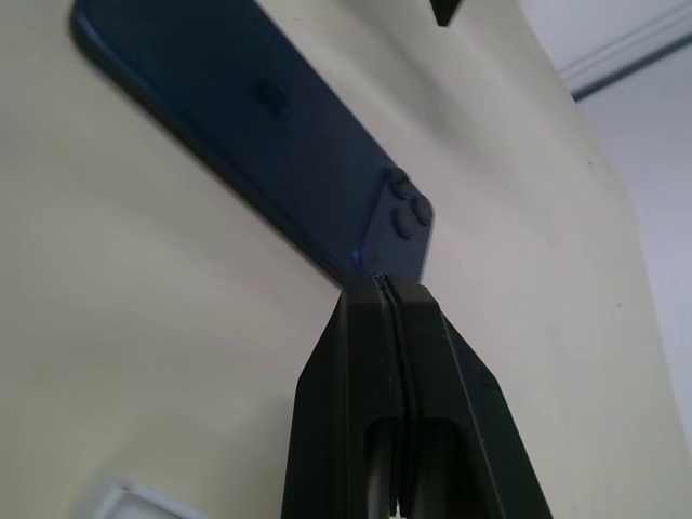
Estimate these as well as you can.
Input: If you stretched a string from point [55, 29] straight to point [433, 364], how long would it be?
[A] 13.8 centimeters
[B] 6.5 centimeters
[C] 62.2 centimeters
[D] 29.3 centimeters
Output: [A]
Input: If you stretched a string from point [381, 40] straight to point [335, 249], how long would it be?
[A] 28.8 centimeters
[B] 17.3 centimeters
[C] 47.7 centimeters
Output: [B]
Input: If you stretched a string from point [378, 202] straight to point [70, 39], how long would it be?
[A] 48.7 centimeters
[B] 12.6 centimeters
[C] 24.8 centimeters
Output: [B]
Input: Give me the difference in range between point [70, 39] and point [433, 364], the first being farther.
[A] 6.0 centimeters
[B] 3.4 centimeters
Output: [A]
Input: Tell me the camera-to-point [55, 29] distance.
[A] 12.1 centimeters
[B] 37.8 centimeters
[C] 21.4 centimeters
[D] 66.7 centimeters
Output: [A]
